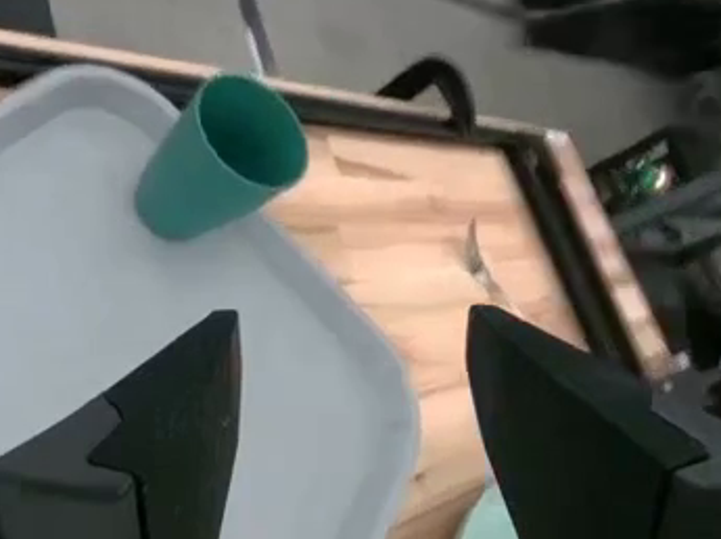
Euclidean distance to the dark green cup at (216, 174) from fingertips = 27 centimetres
